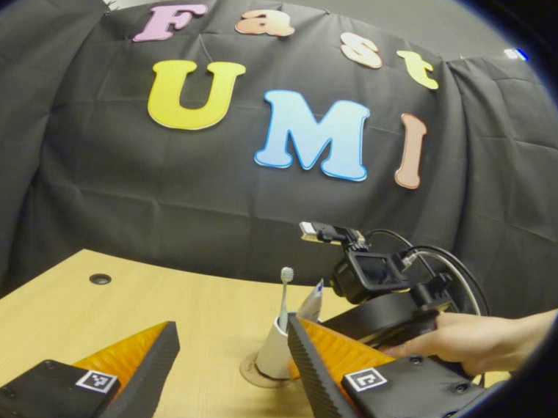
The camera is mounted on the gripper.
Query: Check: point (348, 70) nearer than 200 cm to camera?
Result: Yes.
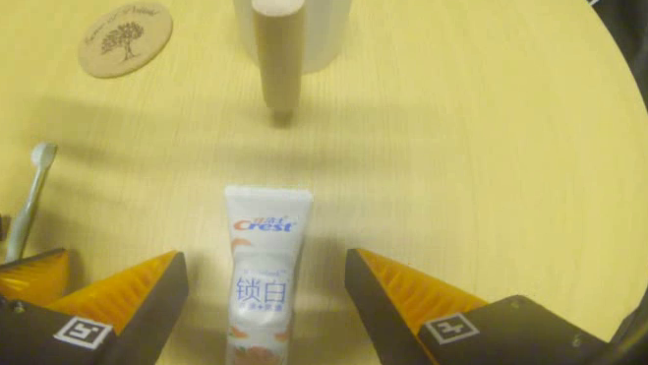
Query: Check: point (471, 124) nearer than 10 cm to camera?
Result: No.
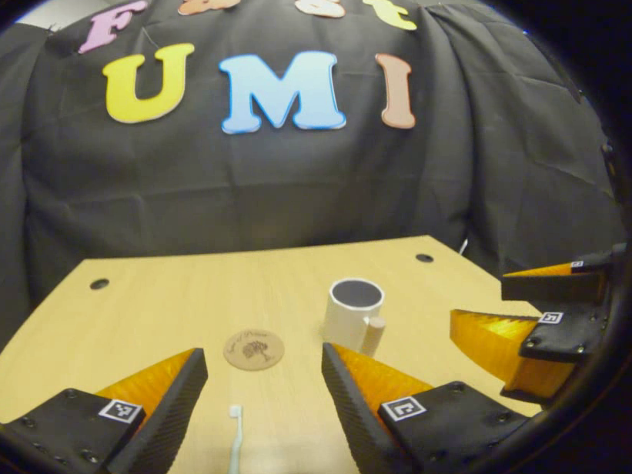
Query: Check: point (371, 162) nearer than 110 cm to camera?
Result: Yes.
